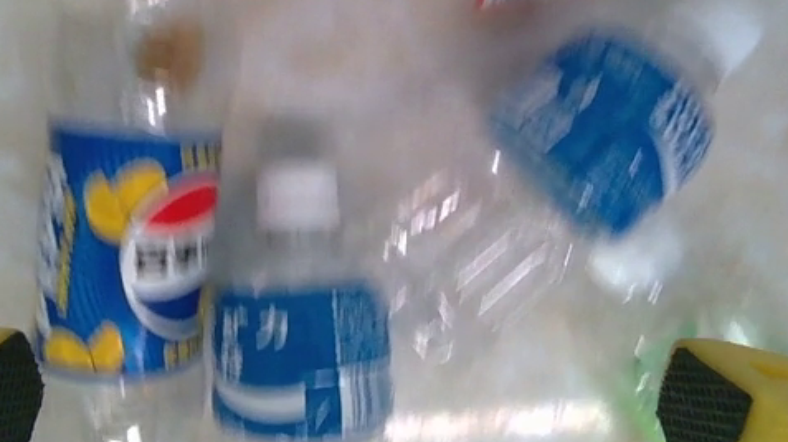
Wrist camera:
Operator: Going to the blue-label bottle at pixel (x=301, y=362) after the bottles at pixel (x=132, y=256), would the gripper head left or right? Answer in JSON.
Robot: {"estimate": "right"}
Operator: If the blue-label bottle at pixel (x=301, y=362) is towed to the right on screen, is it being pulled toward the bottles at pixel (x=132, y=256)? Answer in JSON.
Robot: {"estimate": "no"}
